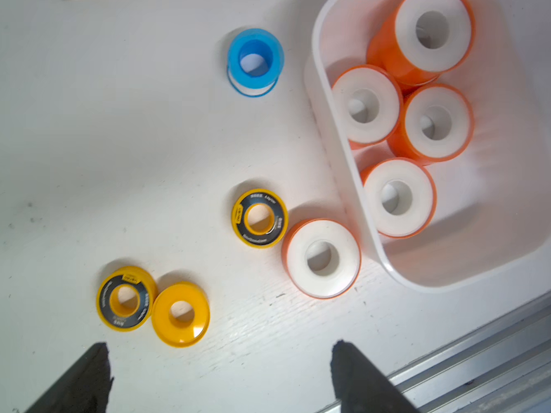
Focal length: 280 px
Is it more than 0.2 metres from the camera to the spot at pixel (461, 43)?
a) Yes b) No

a) Yes

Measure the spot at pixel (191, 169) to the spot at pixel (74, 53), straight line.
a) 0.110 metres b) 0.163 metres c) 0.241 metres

b) 0.163 metres

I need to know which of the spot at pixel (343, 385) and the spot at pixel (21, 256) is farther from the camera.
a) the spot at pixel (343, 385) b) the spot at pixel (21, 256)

b) the spot at pixel (21, 256)

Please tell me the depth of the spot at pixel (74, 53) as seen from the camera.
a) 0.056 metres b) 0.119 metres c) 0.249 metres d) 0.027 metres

c) 0.249 metres

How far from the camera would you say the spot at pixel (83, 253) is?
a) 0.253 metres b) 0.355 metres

a) 0.253 metres

